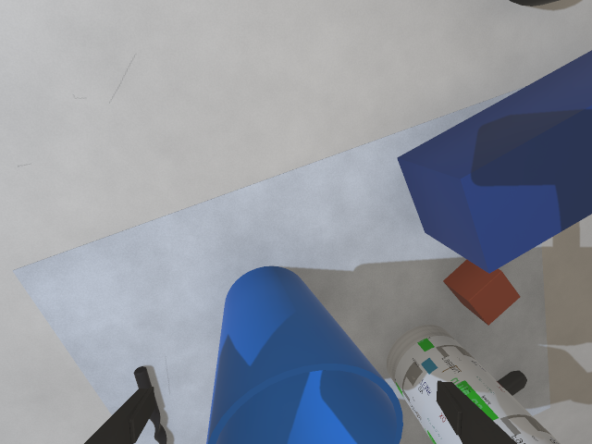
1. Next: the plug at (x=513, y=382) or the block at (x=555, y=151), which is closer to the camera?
The block
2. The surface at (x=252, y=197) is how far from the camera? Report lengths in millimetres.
Around 231 mm
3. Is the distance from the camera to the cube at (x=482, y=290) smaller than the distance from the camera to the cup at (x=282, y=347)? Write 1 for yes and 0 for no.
0
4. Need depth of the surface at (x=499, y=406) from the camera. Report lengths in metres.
Around 0.217 m
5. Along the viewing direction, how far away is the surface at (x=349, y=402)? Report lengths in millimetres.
Around 196 mm
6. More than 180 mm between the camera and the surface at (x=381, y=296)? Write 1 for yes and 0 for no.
1
